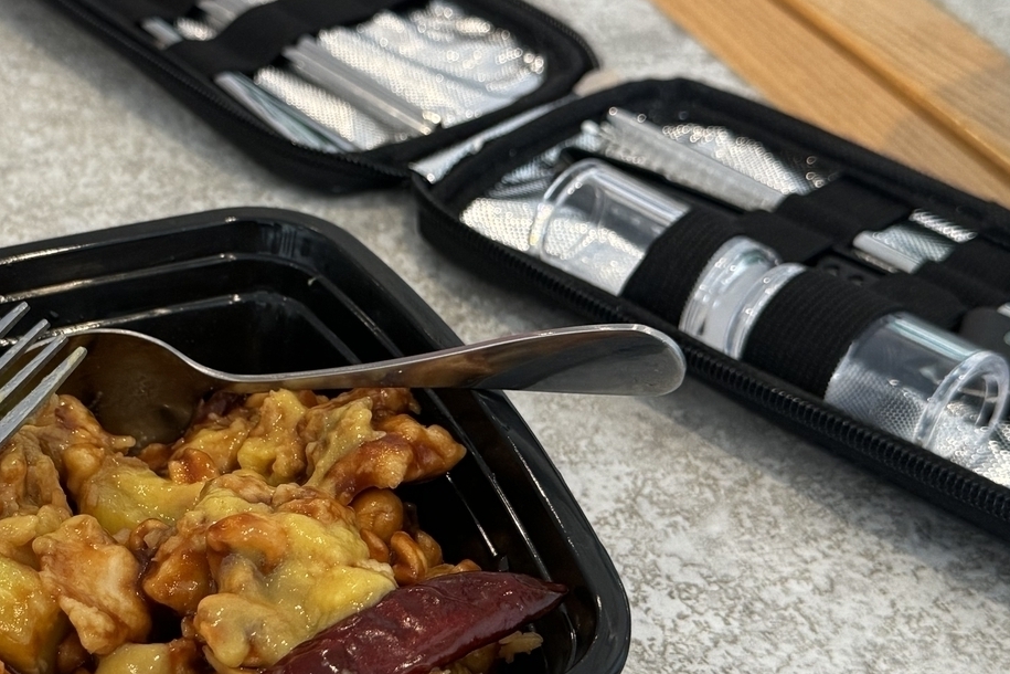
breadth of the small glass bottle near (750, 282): 2.6cm
